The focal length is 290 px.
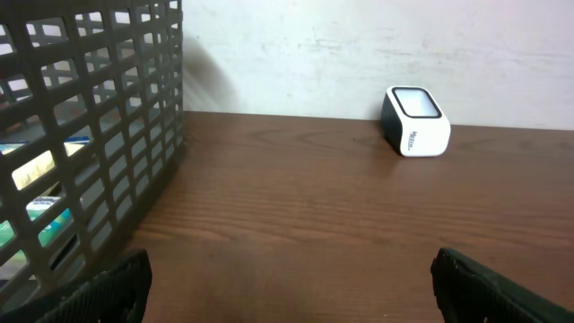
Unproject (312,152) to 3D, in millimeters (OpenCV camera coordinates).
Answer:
(39, -15, 491)

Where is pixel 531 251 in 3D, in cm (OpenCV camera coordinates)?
(27.7, 10.3, 32.9)

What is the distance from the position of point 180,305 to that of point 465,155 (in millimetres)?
509

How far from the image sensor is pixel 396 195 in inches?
16.01

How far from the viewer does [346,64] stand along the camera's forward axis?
568 millimetres

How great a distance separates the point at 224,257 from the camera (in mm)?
299

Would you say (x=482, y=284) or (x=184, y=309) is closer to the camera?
(x=482, y=284)

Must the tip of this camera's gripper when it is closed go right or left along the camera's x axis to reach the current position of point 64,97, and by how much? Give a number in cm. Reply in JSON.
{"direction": "left", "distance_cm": 14.1}

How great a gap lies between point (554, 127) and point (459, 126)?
23.3 cm

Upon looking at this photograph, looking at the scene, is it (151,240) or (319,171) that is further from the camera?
(319,171)

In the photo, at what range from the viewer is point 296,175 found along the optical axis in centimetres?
43.3

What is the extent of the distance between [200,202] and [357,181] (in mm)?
222

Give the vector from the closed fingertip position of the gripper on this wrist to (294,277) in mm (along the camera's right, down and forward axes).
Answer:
(6, 79, 188)

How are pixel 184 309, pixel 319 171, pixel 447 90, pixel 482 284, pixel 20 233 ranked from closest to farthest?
pixel 482 284 < pixel 20 233 < pixel 184 309 < pixel 319 171 < pixel 447 90

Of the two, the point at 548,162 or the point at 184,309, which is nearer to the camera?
the point at 184,309

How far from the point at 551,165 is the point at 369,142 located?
0.317m

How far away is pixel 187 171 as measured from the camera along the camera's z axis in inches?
16.66

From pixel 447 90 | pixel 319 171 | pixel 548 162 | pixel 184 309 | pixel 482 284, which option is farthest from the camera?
pixel 447 90

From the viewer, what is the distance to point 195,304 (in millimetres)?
254

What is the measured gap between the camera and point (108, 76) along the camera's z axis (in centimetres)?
22.3

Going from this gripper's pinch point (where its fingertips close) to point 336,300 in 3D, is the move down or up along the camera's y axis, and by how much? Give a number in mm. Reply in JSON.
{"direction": "down", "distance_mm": 93}

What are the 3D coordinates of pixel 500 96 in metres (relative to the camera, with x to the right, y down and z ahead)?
(0.447, -0.138, 0.609)

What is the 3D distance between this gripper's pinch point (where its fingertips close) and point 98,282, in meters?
0.053

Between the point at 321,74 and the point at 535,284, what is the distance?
0.453m

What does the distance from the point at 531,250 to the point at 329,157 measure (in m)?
0.282

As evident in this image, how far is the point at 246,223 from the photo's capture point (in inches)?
13.44

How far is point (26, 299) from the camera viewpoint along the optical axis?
0.601ft
